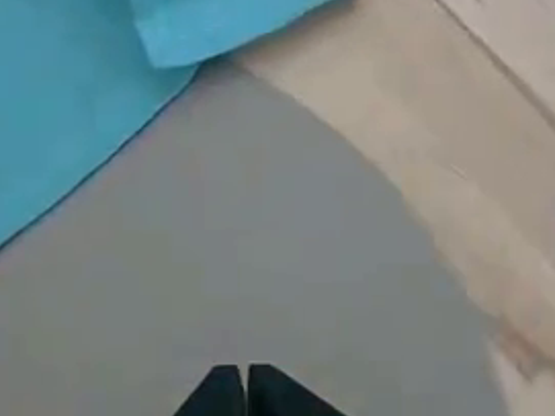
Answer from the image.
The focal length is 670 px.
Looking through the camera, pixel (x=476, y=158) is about 26.5 cm away.
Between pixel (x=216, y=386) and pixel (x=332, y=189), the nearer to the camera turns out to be pixel (x=216, y=386).
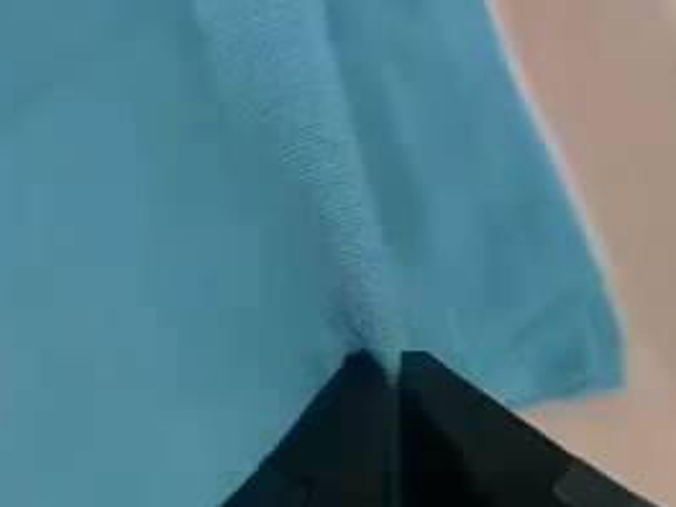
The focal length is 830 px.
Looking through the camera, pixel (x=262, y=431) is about 22.0 cm away.
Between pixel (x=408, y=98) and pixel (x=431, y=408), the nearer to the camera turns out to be pixel (x=431, y=408).
